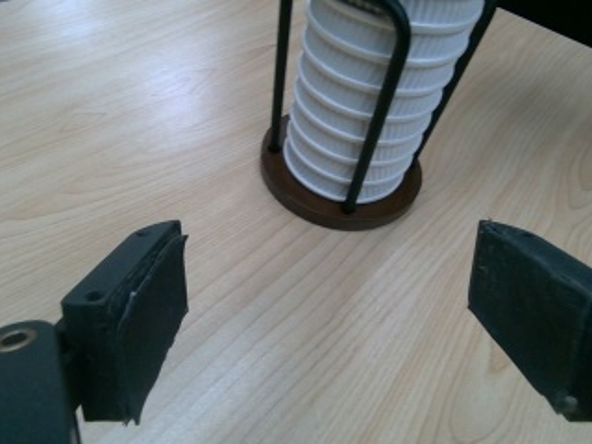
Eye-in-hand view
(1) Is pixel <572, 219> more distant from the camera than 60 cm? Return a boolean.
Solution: false
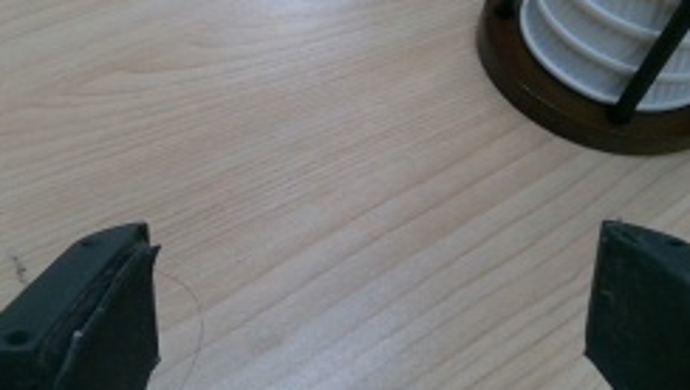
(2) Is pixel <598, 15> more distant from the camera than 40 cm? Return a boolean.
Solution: false
